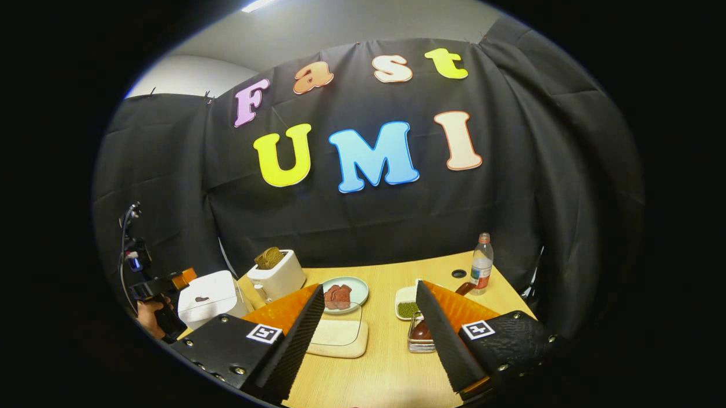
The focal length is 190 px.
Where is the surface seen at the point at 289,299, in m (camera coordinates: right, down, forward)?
(-0.052, 0.076, 0.109)

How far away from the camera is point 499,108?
629 mm

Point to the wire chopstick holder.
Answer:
(420, 339)

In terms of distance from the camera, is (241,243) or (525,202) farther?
(241,243)

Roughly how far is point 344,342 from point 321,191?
2.246ft

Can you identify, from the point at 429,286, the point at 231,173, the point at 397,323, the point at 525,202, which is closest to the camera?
the point at 429,286

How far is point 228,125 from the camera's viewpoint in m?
0.77

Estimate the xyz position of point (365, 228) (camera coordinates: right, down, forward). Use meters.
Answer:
(0.010, 0.129, 0.849)

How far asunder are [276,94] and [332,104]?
1.134ft

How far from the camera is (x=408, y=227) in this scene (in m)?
0.82

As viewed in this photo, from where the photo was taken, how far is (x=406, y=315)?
1.379 ft

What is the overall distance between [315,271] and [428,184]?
0.67m

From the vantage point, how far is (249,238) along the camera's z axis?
35.09 inches

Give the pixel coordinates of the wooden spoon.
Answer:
(458, 291)

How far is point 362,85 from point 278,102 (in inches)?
17.39

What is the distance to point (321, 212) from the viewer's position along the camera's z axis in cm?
85.5

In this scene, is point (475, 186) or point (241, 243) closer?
point (475, 186)

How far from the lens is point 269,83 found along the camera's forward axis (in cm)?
75.3

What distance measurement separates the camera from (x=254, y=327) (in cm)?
6.1
